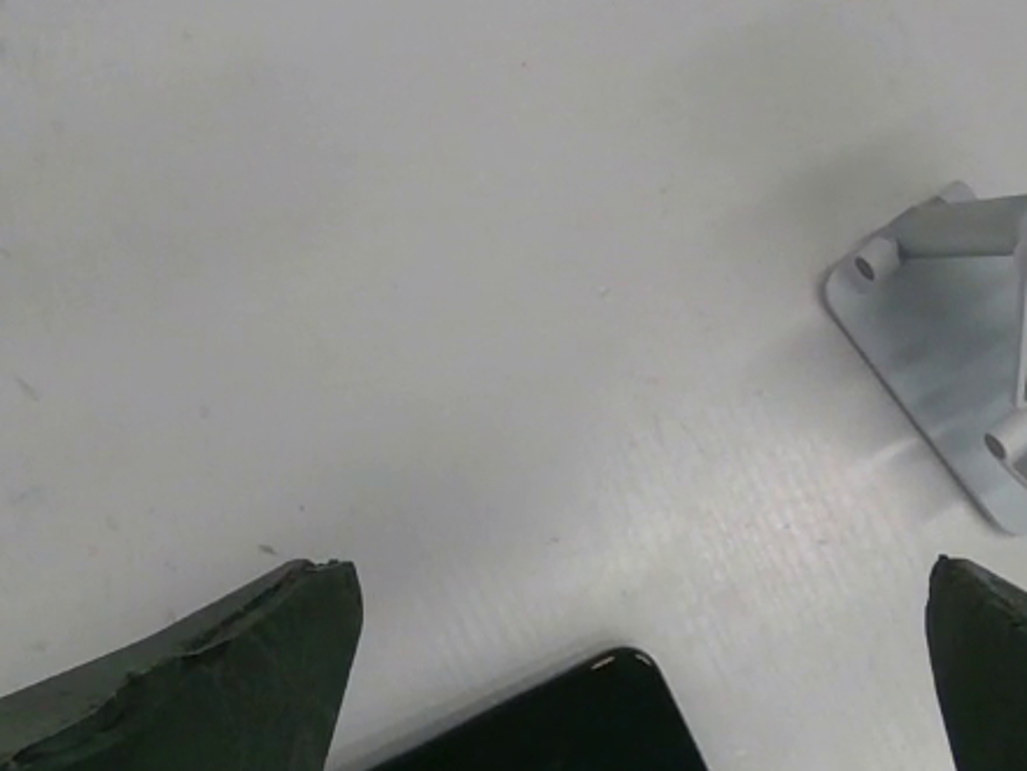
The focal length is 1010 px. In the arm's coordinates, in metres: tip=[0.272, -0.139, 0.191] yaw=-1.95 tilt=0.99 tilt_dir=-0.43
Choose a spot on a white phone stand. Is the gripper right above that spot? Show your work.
White phone stand: pixel (993, 301)
Going straight down, the gripper lands at: (598, 558)
Offset right in the picture ≈ 0.133 m
Offset up in the picture ≈ 0.087 m
Picture right, in the arm's axes = (cos(yaw), sin(yaw)) = (cos(-1.95), sin(-1.95)) = (-0.370, -0.929)
Picture up, in the arm's axes = (-sin(yaw), cos(yaw)) = (0.929, -0.370)
Move = offset right * picture right + offset up * picture up = 0.133 * (-0.370, -0.929) + 0.087 * (0.929, -0.370) = (0.032, -0.156) m
Goal = tip + move = (0.272, -0.139) + (0.032, -0.156) = (0.304, -0.295) m
Distance to move = sqrt(0.032^2 + (-0.156)^2) = 0.159 m
Lined up (within 0.02 m)? 0.159 >= 0.02, so no
